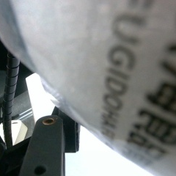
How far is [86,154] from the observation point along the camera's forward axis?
21.9 cm

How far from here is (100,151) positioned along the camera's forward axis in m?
0.215

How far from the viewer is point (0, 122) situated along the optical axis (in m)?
1.199

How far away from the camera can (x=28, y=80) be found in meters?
0.382

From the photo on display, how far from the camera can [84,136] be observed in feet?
0.782

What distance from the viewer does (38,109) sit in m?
0.308

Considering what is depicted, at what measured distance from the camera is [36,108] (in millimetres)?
313

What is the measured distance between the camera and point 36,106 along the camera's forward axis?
1.037ft

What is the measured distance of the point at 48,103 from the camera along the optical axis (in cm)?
31.1
